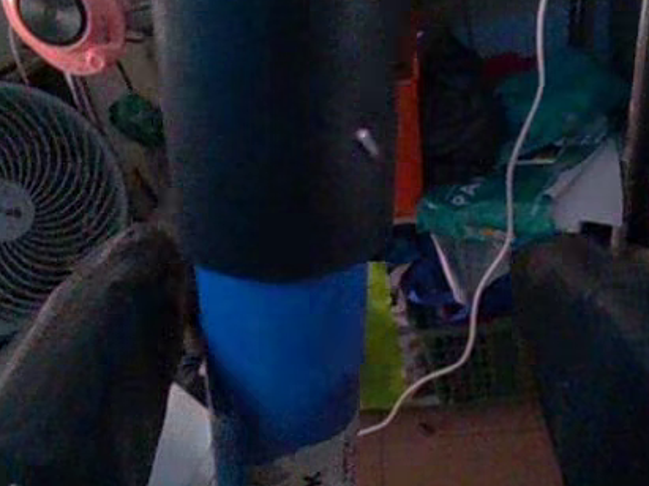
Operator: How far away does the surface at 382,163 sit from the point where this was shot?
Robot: 6.7 centimeters, roughly.
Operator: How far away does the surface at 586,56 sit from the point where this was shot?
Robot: 102.8 centimeters, roughly.
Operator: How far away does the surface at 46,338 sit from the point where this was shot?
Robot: 6.7 centimeters, roughly.
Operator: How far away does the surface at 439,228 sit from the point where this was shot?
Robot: 91.6 centimeters, roughly.
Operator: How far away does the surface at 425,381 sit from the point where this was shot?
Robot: 110.2 centimeters, roughly.
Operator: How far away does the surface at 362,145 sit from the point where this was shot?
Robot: 6.3 centimeters, roughly.
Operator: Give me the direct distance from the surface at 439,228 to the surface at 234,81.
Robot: ~87.5 centimeters
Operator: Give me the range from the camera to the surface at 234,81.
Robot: Around 5.9 centimeters.
